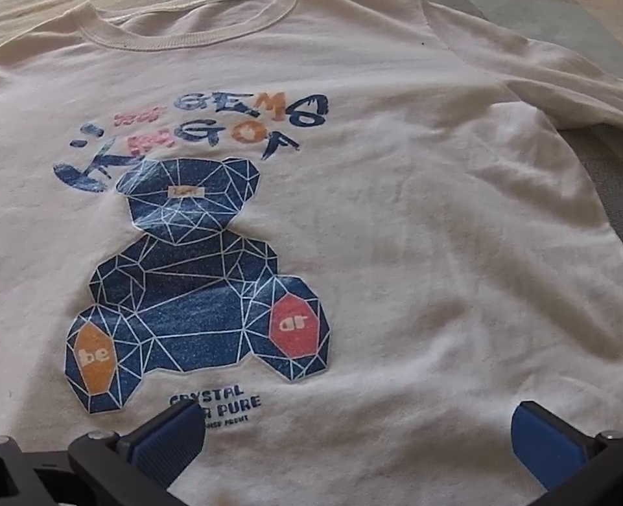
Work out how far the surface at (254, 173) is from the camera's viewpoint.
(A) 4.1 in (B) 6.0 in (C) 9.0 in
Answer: C
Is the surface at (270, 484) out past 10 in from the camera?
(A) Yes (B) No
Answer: B
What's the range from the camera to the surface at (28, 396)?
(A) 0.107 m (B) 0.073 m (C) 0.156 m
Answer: C
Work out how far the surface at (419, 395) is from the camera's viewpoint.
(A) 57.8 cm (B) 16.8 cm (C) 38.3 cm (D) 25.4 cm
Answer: B
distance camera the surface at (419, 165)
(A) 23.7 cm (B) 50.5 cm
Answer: A
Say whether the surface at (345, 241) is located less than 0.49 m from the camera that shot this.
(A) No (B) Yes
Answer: B
